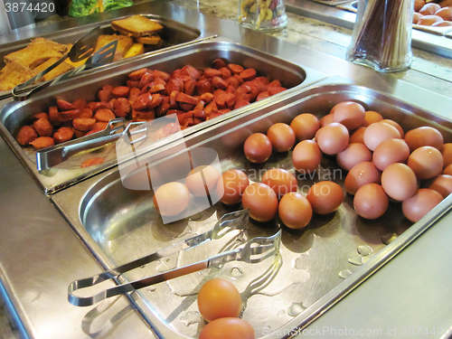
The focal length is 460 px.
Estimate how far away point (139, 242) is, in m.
0.52
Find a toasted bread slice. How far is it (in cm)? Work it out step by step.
Pixel: (37, 52)
Opposite edges: (4, 60), (68, 46)
Apparent size = √((68 - 4)² + (60 - 46)²) = 66 px
True size ≈ 11.0 cm
Depth = focal length × true size / apparent size = 460 × 11.0 / 66 = 76.7 cm
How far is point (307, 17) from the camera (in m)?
0.96
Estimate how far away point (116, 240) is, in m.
0.52
